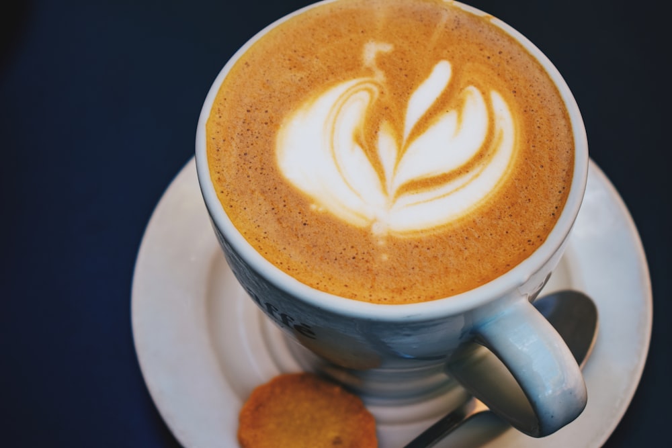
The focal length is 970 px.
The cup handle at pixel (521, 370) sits 25 cm from the camera.
